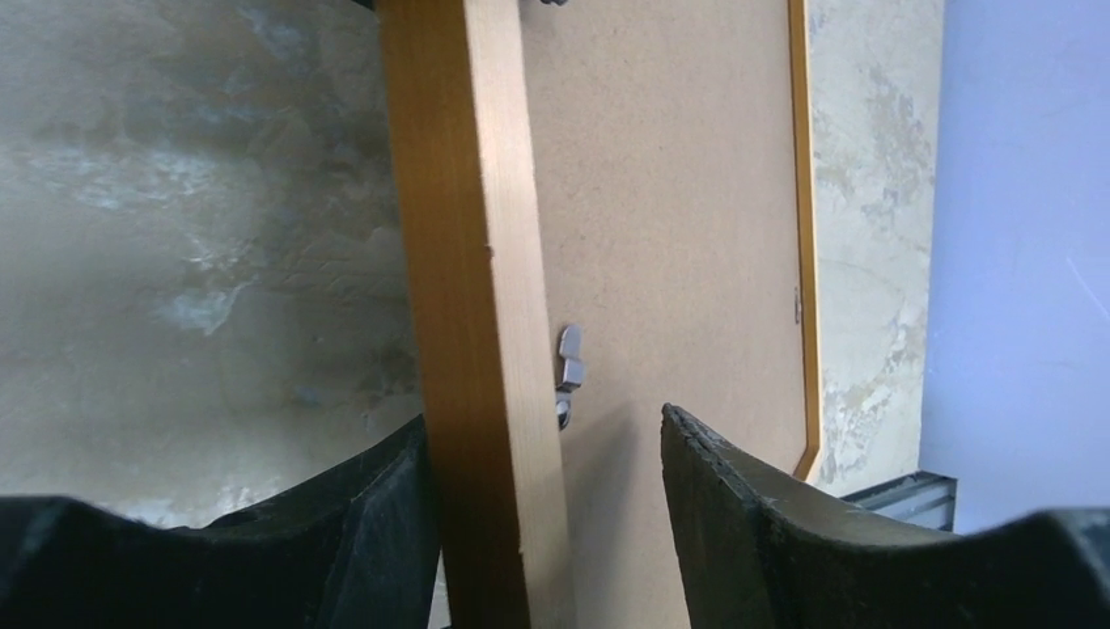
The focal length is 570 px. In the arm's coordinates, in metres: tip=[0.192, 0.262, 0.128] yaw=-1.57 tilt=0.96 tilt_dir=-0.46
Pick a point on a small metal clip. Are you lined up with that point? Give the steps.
Small metal clip: pixel (572, 379)
Going straight down, the gripper lands at: (421, 386)
Error right in the image ≈ 0.004 m
Error up in the image ≈ 0.012 m
Image right, in the arm's axes = (cos(yaw), sin(yaw)) = (cos(-1.57), sin(-1.57)) = (0.001, -1.000)
Image up, in the arm's axes = (-sin(yaw), cos(yaw)) = (1.000, 0.001)
Move = error right × image right + error up × image up = 0.004 × (0.001, -1.000) + 0.012 × (1.000, 0.001) = (0.012, -0.004) m
New position = tip + move = (0.192, 0.262) + (0.012, -0.004) = (0.204, 0.258) m
Length of the move = √(0.012² + (-0.004)²) = 0.013 m
Lined up (within 0.02 m)? 0.013 < 0.02, so yes
